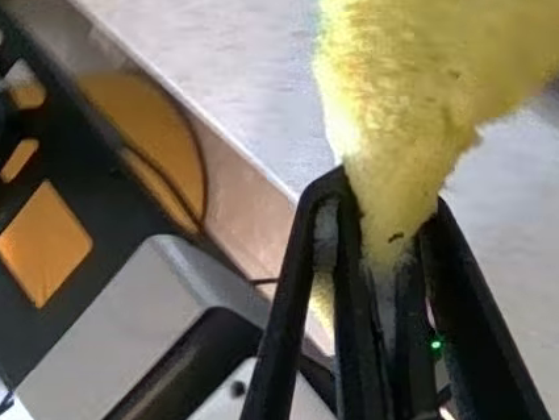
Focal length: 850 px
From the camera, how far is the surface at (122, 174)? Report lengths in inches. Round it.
18 in
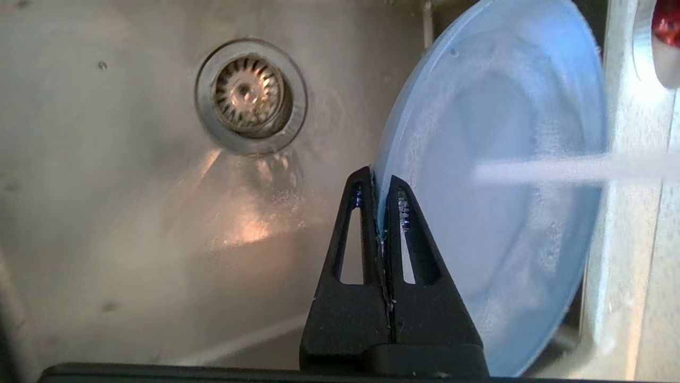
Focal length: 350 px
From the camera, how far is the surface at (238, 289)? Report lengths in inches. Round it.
15 in
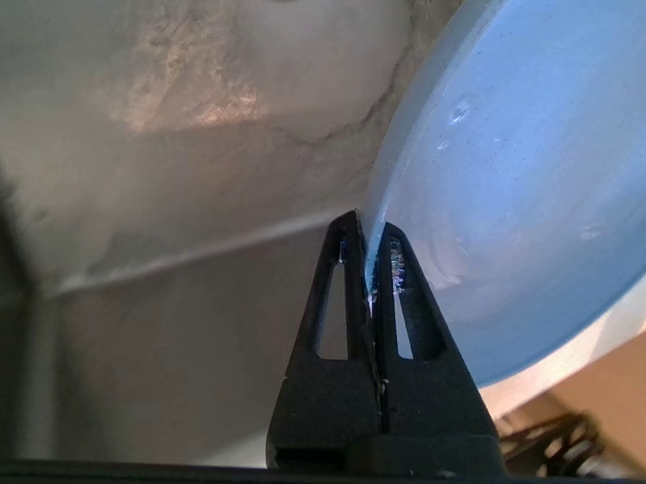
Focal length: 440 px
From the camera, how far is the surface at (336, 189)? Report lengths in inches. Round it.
18 in
